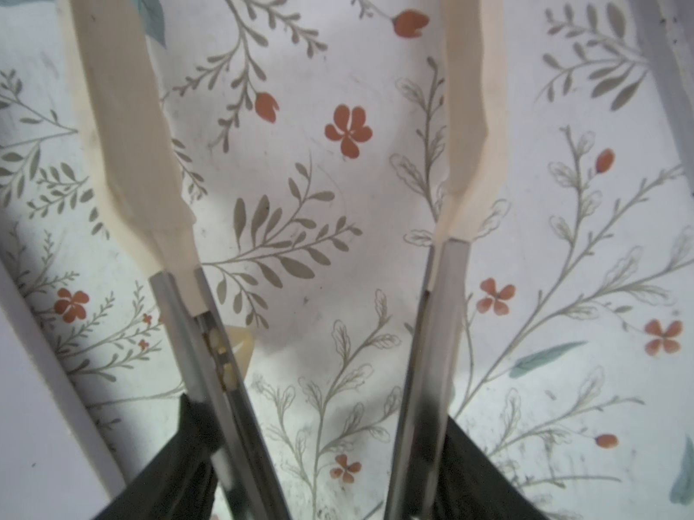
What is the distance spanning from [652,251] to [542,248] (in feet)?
0.126

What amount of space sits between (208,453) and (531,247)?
0.400ft

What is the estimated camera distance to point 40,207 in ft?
0.342

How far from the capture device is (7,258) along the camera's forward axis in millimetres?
105

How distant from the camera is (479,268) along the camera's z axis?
0.114 m

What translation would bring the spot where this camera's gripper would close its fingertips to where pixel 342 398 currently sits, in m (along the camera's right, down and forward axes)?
(0.007, 0.003, 0.023)

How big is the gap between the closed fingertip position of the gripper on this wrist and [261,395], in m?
0.033

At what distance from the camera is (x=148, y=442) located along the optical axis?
0.117 metres

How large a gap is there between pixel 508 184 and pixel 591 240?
3.6 cm

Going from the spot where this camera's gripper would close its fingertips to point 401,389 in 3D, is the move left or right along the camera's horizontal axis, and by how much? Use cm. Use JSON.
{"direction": "right", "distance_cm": 3.1}

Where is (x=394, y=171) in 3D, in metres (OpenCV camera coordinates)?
(0.017, -0.030, 0.108)

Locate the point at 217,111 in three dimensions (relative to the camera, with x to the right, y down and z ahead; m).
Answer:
(-0.049, -0.052, 0.103)

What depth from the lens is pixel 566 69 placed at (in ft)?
0.350

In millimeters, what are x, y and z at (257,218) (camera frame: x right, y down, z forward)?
(-34, -15, 108)

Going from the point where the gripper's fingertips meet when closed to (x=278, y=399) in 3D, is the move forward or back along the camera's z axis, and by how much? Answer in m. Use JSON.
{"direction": "forward", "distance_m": 0.022}

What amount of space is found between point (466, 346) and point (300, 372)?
2.56 inches

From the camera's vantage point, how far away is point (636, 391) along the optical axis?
4.77 inches

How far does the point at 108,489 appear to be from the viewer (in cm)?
10.3

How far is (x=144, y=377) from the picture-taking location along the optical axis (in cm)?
11.3

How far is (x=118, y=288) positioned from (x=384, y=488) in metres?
0.132

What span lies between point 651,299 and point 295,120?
0.474 feet

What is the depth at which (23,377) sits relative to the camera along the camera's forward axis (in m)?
0.108
